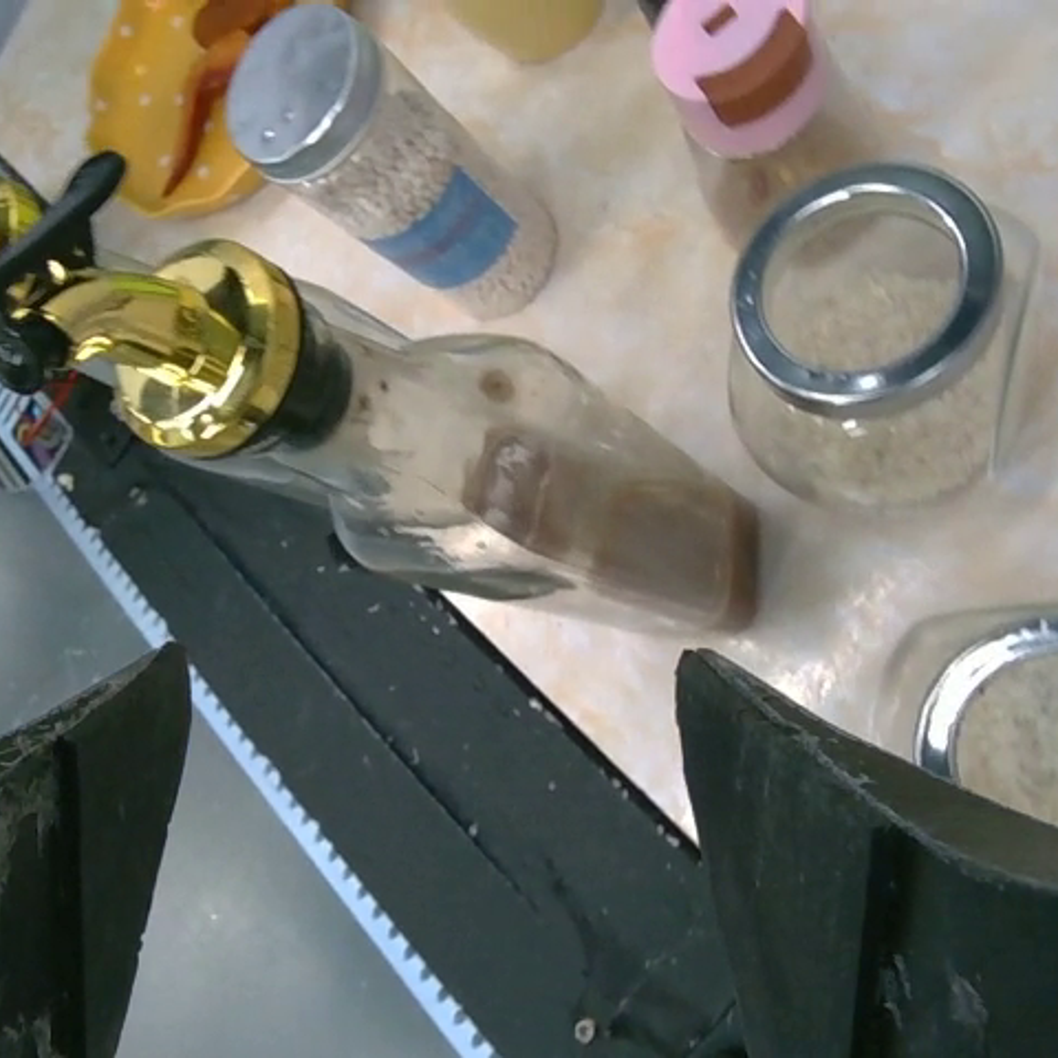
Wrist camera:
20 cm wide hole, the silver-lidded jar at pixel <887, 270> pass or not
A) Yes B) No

A

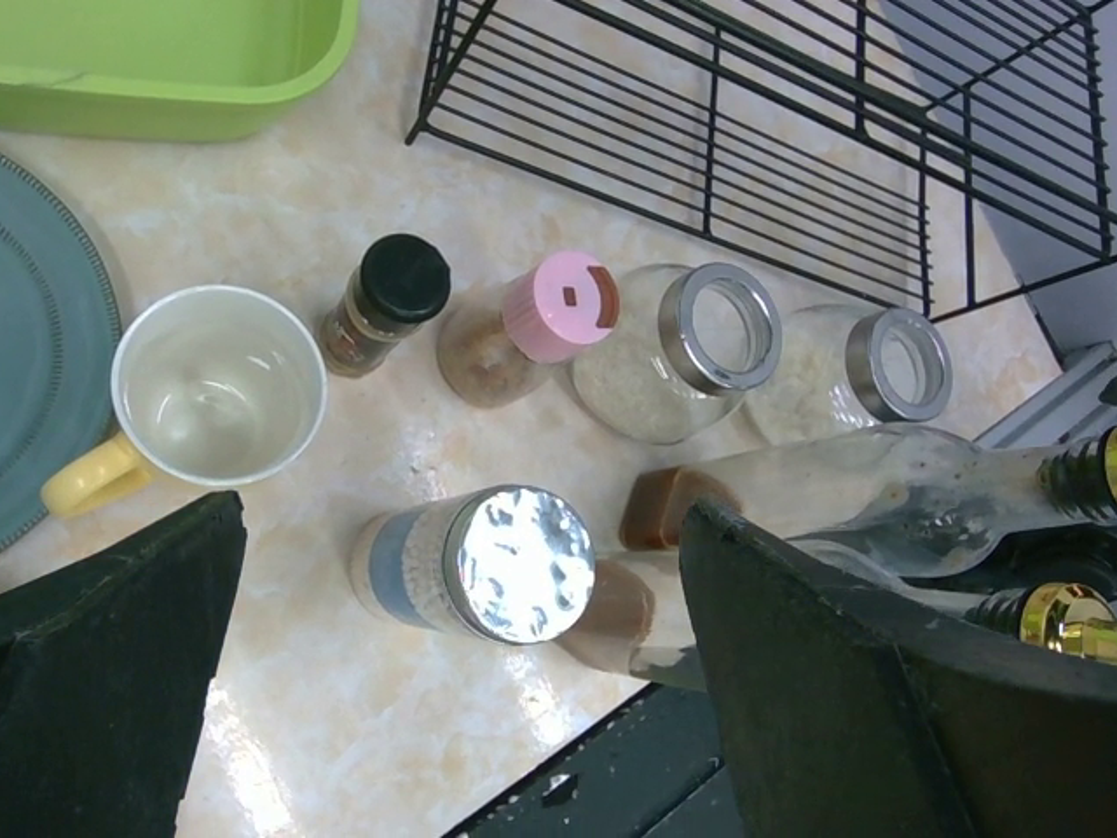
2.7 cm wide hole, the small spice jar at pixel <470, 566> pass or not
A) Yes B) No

B

